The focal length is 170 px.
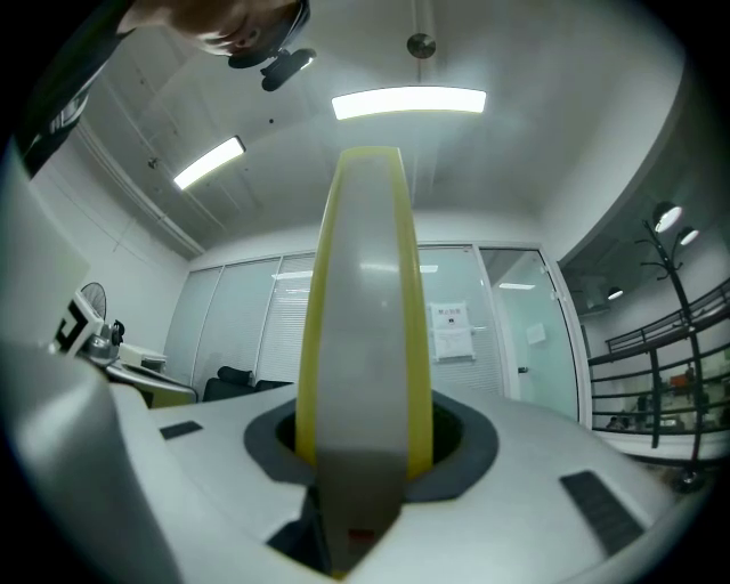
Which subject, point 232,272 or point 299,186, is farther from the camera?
point 299,186

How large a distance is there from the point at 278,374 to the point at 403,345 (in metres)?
1.679

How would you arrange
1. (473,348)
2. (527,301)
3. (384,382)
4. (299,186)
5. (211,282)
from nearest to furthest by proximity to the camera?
(384,382), (473,348), (527,301), (211,282), (299,186)

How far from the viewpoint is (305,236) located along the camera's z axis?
2007mm

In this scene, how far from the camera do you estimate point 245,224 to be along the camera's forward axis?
240.8 centimetres

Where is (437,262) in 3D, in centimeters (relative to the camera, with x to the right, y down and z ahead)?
(64.8, -28.1, 162.6)

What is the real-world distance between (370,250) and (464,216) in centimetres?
227.2

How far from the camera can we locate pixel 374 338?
6.6 cm

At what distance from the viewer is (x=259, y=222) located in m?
2.332

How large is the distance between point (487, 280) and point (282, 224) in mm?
2632

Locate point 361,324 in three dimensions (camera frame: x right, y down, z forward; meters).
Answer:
(-0.004, 0.013, 0.068)

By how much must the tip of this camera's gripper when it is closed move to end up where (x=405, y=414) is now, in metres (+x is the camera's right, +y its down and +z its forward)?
(0.020, -0.006, -0.050)

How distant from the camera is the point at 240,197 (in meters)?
2.333

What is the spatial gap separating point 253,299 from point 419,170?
100.69 inches

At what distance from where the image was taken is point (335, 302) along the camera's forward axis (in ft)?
0.234

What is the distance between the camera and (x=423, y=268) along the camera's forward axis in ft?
5.300

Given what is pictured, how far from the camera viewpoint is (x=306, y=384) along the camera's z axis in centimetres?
6.0

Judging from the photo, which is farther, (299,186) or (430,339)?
(299,186)

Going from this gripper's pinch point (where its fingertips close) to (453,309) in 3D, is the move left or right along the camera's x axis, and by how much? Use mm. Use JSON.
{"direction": "right", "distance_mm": 705}

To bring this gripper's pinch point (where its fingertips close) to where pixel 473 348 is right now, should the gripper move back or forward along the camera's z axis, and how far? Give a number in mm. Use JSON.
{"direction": "forward", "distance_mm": 1136}

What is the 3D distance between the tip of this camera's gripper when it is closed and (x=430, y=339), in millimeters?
1345

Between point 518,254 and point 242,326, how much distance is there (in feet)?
10.455

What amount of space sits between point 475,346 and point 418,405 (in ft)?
4.928

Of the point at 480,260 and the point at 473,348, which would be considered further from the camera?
the point at 480,260

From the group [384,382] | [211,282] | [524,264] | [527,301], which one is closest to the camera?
[384,382]

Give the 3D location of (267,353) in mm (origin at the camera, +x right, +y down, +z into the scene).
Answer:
(-983, 583, 1430)

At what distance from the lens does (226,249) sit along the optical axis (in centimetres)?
221.3
